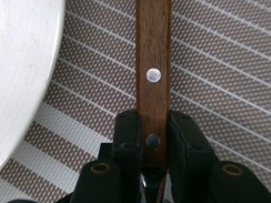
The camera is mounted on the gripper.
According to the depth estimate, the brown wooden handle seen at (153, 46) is 8.7 cm from the camera.
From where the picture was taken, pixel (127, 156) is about 7.0 cm away.
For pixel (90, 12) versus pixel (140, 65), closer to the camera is pixel (140, 65).
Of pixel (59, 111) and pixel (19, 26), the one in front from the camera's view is pixel (19, 26).
